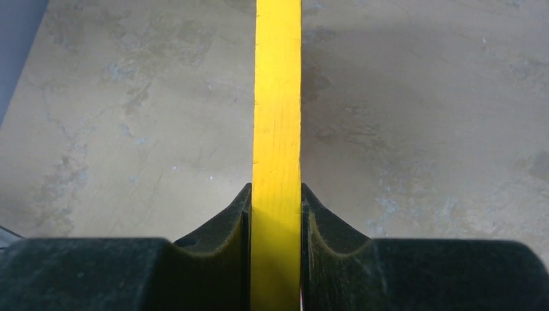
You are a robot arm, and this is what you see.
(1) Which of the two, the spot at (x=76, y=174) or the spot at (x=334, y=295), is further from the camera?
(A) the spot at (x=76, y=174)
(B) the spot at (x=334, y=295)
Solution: A
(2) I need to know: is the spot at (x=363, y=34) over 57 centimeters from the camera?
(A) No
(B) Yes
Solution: A
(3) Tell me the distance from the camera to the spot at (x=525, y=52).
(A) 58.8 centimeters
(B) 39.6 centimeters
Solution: B
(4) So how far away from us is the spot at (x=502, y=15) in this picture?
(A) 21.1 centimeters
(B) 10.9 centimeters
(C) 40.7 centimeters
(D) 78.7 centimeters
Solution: C
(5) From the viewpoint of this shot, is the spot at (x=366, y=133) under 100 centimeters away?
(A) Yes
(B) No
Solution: A
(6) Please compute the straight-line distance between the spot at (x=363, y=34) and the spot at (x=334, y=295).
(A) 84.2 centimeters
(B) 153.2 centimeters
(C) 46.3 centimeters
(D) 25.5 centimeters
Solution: C
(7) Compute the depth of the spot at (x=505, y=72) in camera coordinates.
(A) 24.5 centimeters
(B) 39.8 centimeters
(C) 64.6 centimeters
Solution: B
